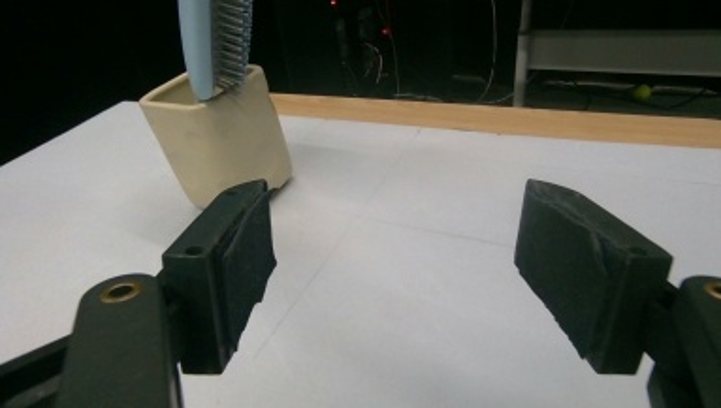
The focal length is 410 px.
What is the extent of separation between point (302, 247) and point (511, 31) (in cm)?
150.4

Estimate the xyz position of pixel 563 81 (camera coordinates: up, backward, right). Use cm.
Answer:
(57.8, -190.7, 95.9)

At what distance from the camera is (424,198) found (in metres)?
0.335

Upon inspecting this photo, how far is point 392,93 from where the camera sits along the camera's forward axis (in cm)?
204.1

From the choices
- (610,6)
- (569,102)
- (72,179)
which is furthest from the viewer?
(569,102)

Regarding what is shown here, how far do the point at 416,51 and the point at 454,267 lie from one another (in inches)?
67.12

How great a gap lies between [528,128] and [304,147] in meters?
0.238

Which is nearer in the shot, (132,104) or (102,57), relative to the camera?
(132,104)

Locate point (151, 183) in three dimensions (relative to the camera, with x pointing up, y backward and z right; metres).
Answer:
(0.022, -0.432, -0.221)

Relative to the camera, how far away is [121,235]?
365 millimetres

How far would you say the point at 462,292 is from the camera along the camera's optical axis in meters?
0.255

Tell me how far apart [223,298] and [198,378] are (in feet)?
0.646

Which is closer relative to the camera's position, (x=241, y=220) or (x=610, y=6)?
(x=241, y=220)

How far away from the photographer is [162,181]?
17.02 inches

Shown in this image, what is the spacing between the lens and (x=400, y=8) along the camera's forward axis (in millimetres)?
1786

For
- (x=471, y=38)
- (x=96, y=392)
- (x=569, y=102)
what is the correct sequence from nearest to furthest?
(x=96, y=392) → (x=471, y=38) → (x=569, y=102)

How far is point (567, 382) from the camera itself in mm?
202

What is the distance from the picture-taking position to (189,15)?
0.241 m

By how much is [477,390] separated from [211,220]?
17.8cm

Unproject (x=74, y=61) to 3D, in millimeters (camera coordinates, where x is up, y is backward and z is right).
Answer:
(408, -1153, -814)

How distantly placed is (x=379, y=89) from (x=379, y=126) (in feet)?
5.352

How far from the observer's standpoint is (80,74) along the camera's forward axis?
117.3 centimetres

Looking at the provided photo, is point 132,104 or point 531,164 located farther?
point 132,104
